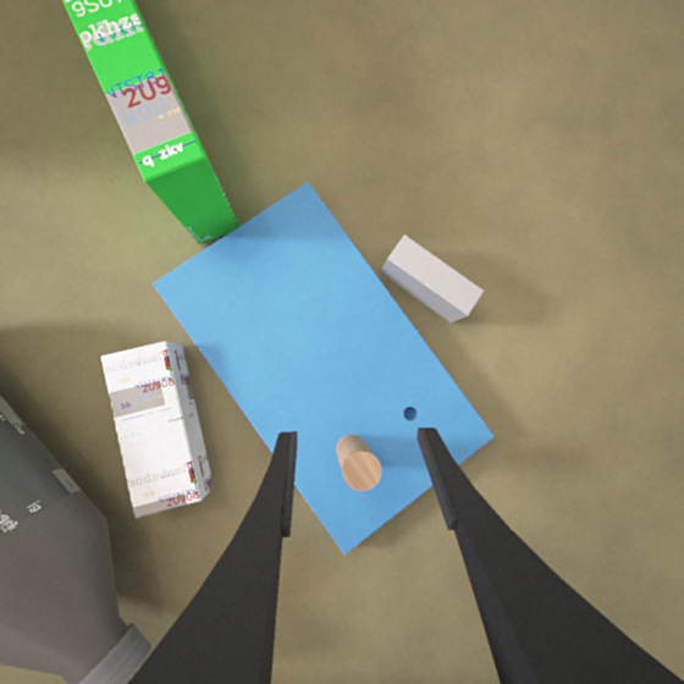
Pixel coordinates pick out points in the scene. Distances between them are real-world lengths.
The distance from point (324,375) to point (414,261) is 7.5cm.
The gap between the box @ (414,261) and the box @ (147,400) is 11.7cm.
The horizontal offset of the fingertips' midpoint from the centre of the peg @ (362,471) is 2.0cm.
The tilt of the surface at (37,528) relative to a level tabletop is 54°.
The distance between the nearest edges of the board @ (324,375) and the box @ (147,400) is 0.8cm.
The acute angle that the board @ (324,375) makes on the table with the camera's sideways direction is 54°.
